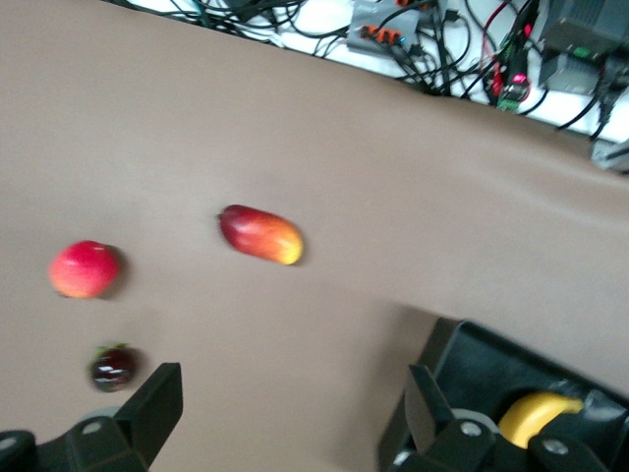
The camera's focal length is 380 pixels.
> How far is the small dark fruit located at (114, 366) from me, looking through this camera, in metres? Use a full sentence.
The z-distance from the camera to the small dark fruit located at (114, 366) is 0.512 m.
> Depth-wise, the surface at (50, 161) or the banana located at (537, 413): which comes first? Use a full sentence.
For the surface at (50, 161) versus the banana located at (537, 413), closer to the camera is the banana located at (537, 413).
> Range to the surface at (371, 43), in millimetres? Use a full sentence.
The surface at (371, 43) has a depth from the camera of 536 mm.
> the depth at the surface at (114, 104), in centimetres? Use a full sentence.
From where the picture was taken, the surface at (114, 104) is about 57.3 cm away.
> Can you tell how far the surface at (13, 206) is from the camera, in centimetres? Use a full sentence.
The camera is separated from the surface at (13, 206) by 57.0 cm.
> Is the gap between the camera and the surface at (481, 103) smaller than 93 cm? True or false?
true
